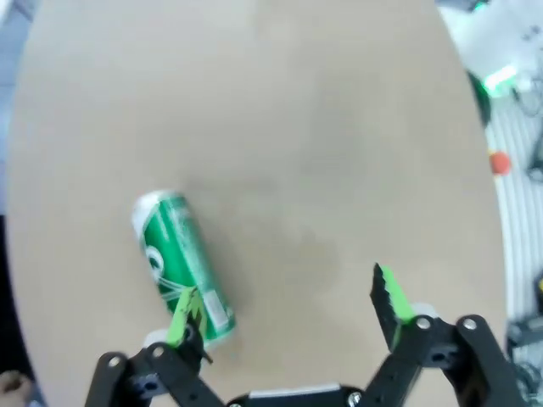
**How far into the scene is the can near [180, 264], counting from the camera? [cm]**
~23.0 cm

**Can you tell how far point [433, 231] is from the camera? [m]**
~0.295 m

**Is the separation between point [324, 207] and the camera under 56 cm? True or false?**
true

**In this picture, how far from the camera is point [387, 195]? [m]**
~0.296 m

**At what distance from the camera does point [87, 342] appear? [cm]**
~26.8 cm

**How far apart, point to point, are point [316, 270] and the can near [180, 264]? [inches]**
~5.1 in

